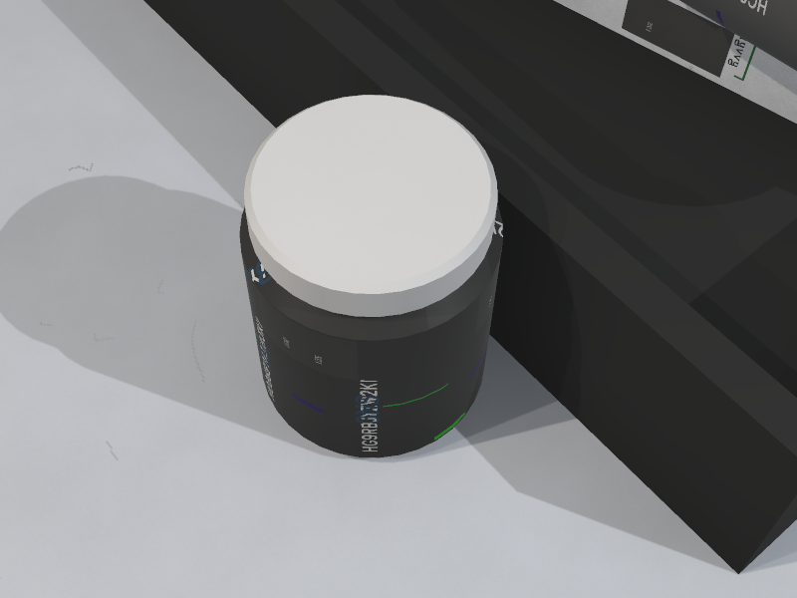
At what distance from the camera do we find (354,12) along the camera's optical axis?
1.605 feet

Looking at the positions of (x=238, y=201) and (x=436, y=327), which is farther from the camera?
(x=238, y=201)

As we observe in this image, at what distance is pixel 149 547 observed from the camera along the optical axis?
0.362m

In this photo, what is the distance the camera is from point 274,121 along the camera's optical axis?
455mm

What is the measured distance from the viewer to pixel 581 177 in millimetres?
442

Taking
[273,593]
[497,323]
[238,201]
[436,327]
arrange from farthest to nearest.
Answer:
[238,201] → [497,323] → [273,593] → [436,327]

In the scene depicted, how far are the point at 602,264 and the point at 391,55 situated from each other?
102 millimetres

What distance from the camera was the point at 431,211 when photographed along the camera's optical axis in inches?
12.27

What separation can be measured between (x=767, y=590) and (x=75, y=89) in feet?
1.044

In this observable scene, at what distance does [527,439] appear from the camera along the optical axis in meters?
0.384

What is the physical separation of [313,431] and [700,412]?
120 millimetres

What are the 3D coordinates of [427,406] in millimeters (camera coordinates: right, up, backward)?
(9, -32, -353)

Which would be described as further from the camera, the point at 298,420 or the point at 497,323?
the point at 497,323

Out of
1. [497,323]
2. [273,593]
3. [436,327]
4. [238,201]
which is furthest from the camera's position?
[238,201]

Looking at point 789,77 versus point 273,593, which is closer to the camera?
point 273,593

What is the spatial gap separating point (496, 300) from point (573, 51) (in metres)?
0.142

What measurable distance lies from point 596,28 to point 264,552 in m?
0.260

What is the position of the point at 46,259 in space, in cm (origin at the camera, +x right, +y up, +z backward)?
(-12.7, 1.4, -42.2)

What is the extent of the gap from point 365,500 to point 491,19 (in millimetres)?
221

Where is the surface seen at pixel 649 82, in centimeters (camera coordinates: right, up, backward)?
(10.1, 8.7, -46.9)

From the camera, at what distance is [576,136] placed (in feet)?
1.487

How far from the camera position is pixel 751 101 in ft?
1.523

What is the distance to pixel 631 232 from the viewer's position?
0.428 m
